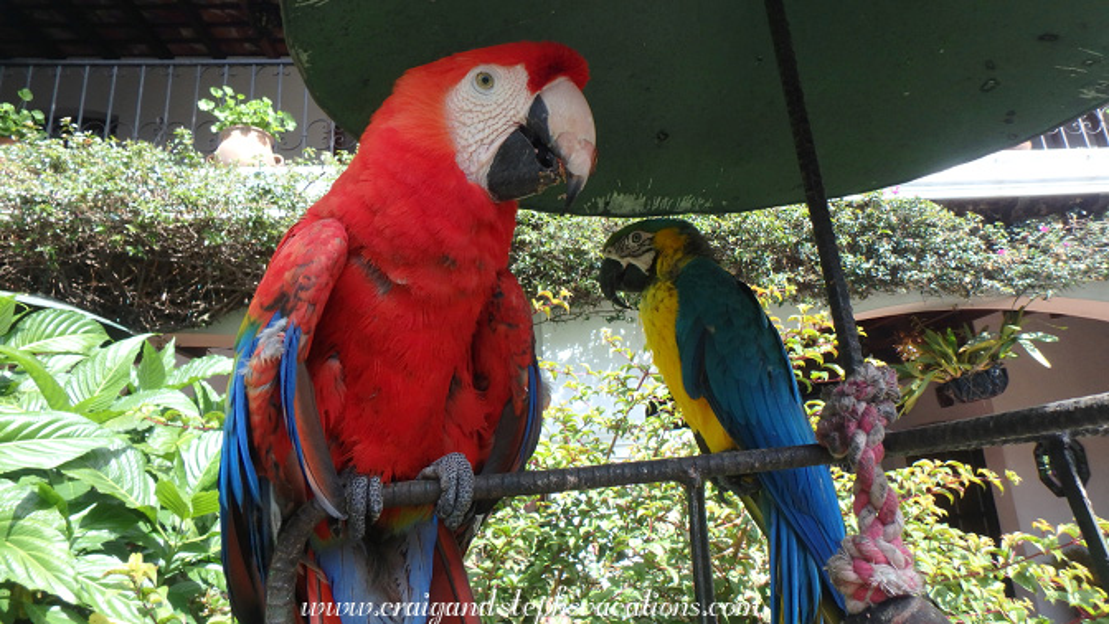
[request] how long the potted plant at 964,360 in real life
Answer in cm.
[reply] 63
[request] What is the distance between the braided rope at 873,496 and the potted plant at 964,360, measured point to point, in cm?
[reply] 286
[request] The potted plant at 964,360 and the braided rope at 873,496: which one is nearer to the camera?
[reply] braided rope
